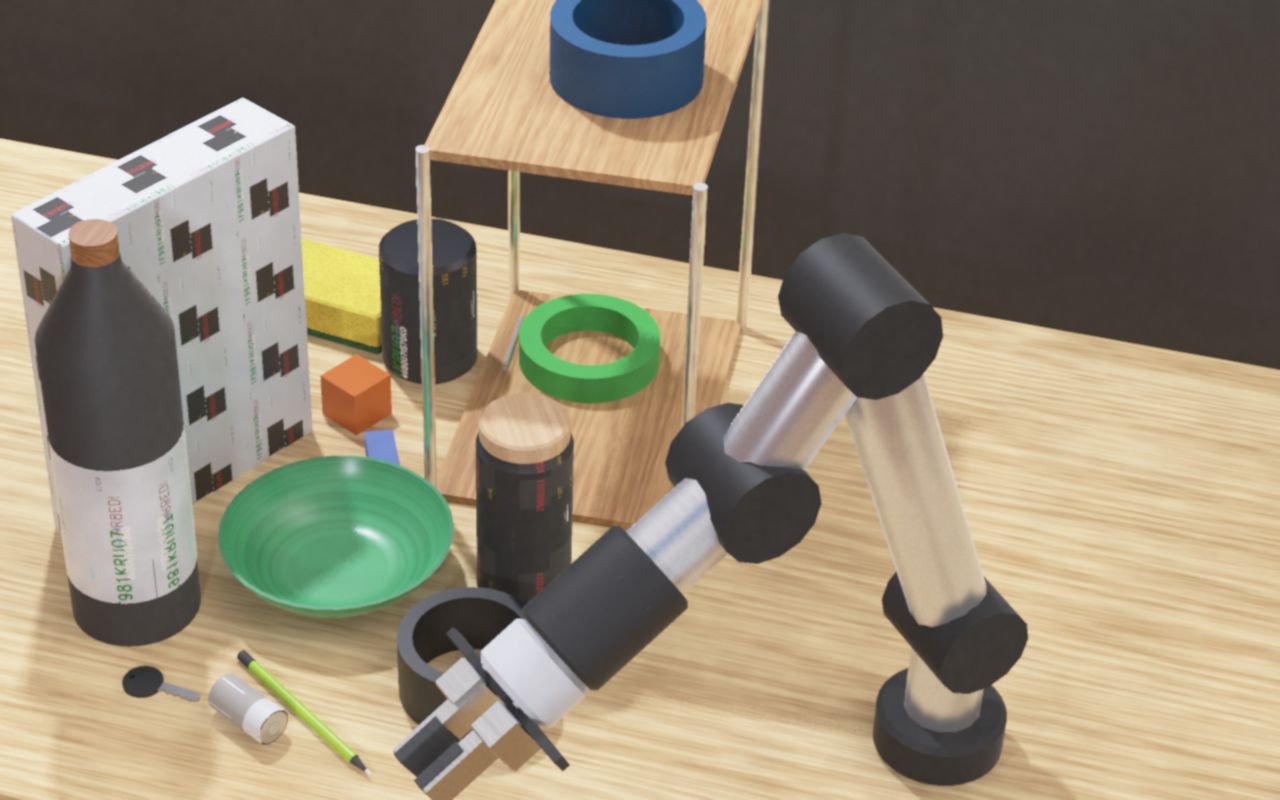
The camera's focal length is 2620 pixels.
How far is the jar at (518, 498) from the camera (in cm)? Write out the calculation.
Real span ≈ 6.4 cm
Edge pixels: (476, 498), (572, 498)
Span in the image = 572 - 476 = 96 px
Depth = focal length * real span / span in the image = 2620 * 6.4 / 96 = 174.7 cm
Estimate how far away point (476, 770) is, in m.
1.50
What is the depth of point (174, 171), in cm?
174.9
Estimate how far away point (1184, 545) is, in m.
1.89
